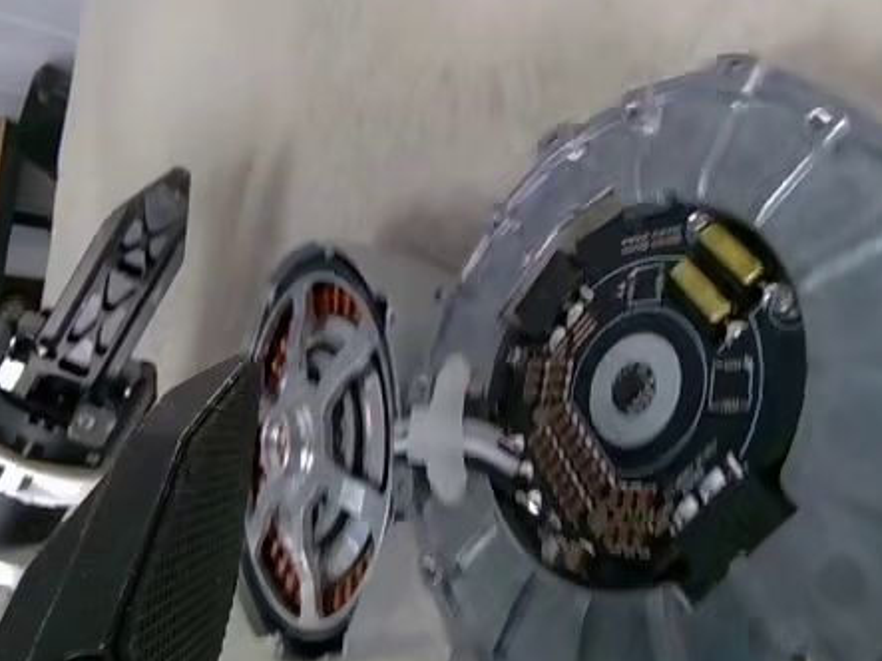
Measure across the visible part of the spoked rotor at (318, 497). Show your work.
Real span ≈ 7.7 cm
Edges: (309, 653), (333, 248)
Span in the image = sqrt((333 - 309)^2 + (653 - 248)^2) = 406 px
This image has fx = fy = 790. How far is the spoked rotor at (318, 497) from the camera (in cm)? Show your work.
Depth = focal length * real span / span in the image = 790 * 7.7 / 406 = 15.0 cm
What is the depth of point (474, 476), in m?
0.120
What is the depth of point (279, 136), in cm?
28.1
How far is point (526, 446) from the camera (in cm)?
11.7
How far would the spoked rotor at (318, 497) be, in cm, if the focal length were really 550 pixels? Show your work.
Depth = focal length * real span / span in the image = 550 * 7.7 / 406 = 10.4 cm
